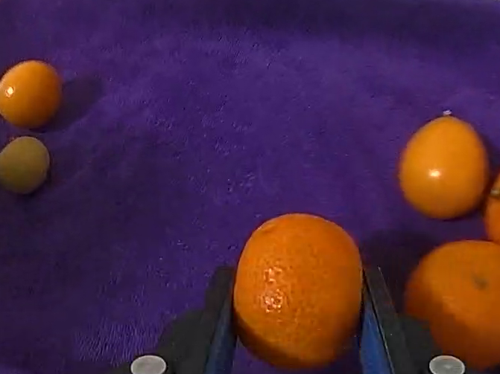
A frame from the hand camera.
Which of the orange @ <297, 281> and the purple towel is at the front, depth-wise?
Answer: the orange
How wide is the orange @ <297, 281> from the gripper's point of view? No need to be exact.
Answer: 1 inch
